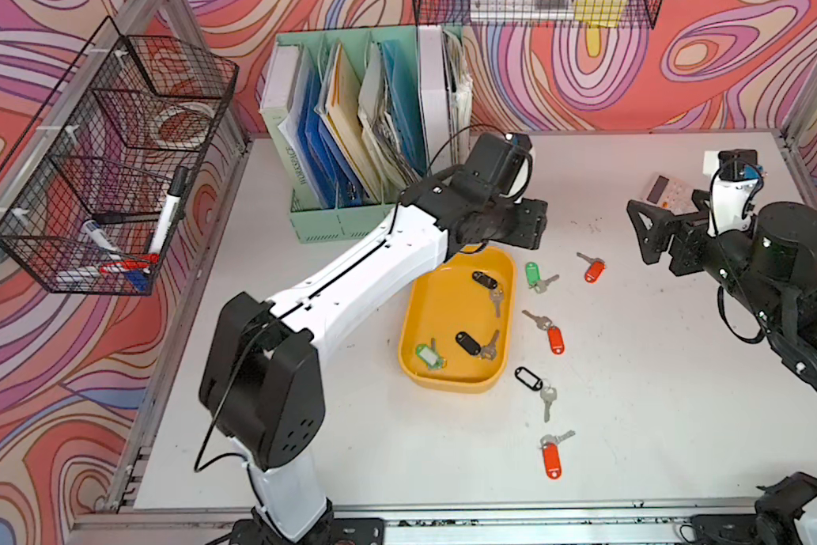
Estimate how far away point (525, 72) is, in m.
1.160
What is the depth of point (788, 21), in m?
1.069
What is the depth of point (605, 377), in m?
0.901
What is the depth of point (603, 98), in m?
1.212
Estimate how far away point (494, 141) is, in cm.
65.0
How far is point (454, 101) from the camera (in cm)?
92.9
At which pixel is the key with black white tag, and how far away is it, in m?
(522, 373), 0.902 m
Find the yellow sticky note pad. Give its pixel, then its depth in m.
(592, 5), 0.931 m
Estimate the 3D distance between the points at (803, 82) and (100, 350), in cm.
132.3
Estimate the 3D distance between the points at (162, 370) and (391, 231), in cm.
65.1
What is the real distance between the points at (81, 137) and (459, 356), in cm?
60.5
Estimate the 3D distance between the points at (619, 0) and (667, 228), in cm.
45.2
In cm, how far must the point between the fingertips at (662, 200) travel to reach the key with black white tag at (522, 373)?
36.7
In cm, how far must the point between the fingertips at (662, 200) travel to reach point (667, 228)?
10.1
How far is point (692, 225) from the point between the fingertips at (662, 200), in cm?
10.7
